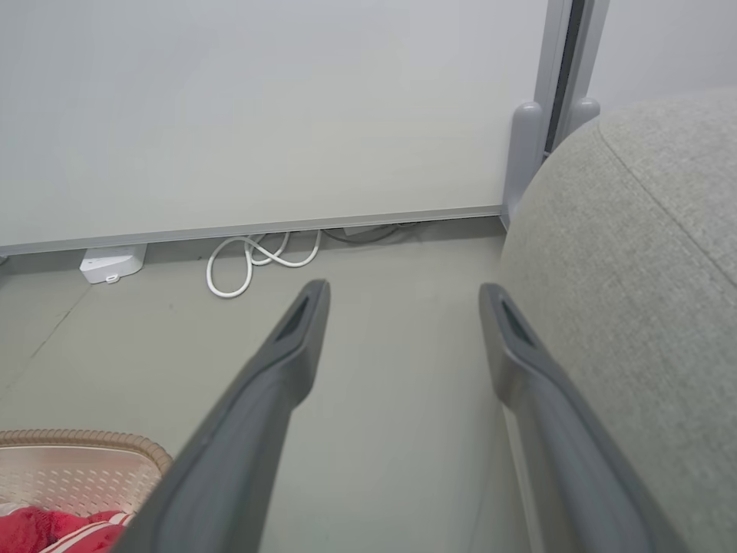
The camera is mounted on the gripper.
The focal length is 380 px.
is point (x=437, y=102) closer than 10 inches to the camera no
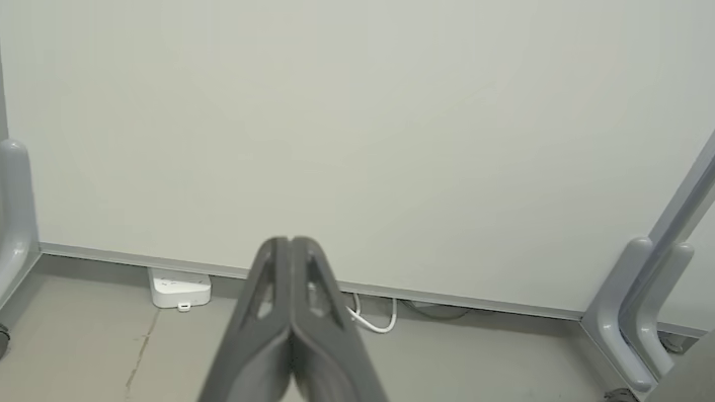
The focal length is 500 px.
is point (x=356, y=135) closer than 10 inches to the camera no
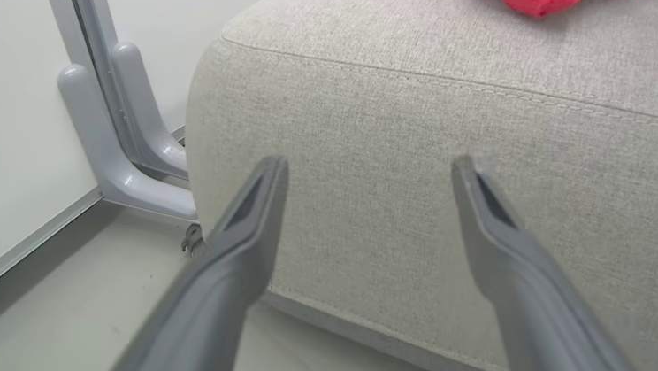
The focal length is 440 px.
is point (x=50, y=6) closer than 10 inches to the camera no
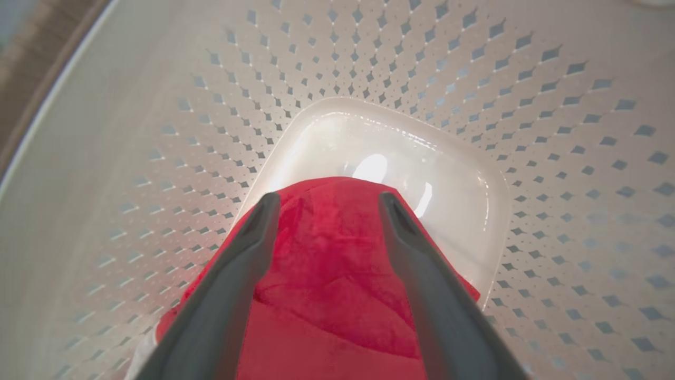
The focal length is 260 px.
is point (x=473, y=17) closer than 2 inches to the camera no
